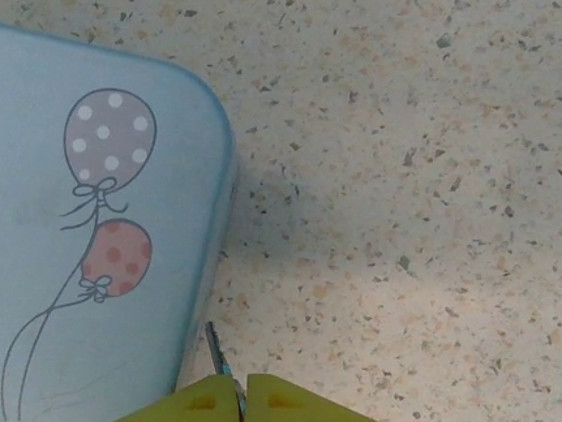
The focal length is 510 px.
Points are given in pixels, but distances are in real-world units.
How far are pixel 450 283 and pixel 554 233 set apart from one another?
0.113 feet

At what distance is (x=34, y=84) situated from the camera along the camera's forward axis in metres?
0.08

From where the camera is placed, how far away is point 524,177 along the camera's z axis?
161 millimetres

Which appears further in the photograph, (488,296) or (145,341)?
(488,296)

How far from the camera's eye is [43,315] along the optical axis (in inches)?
3.19

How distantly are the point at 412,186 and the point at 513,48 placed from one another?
0.05 m

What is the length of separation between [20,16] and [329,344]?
0.467 feet

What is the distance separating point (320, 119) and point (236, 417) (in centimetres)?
10.4

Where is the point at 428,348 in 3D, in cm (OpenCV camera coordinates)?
(4.5, 4.2, 16.0)

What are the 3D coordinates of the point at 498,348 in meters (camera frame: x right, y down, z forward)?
(0.066, 0.042, 0.161)

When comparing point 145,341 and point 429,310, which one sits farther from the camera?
point 429,310

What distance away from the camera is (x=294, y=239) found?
0.520ft

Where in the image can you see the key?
[213,347]

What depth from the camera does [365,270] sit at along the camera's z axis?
159 millimetres

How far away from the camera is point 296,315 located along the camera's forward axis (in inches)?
6.25

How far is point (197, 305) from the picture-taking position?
8.6 centimetres

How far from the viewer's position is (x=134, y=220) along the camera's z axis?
0.08 metres
